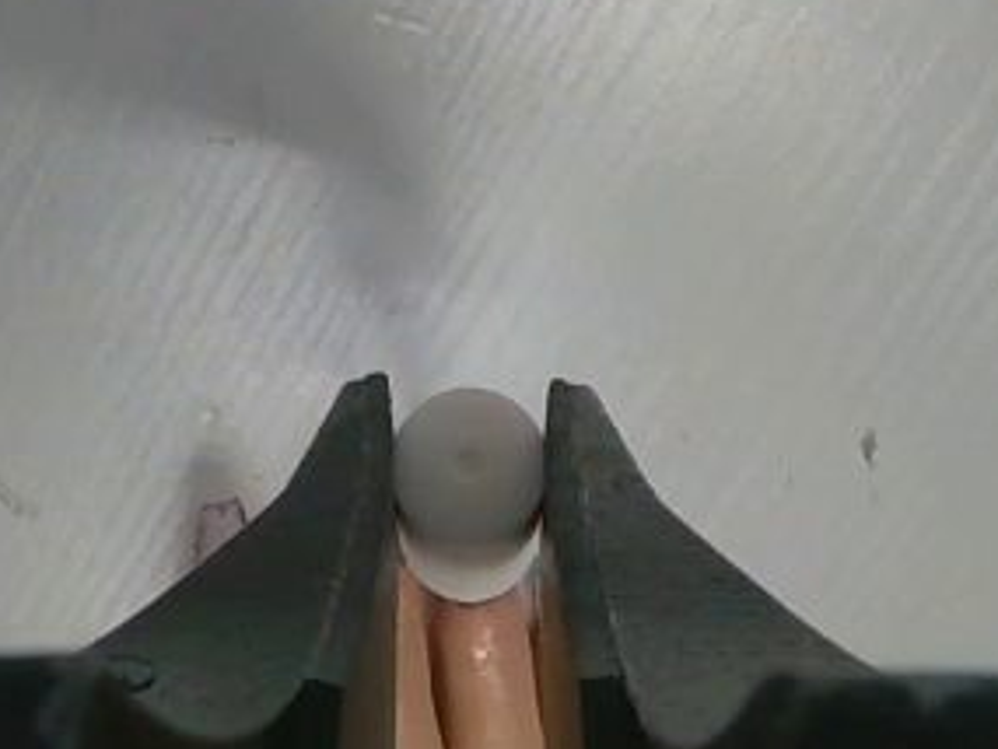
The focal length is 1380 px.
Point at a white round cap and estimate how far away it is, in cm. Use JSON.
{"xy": [467, 449], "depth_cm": 13.1}
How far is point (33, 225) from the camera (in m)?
0.171
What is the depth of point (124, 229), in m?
0.173
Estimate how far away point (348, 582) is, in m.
0.091
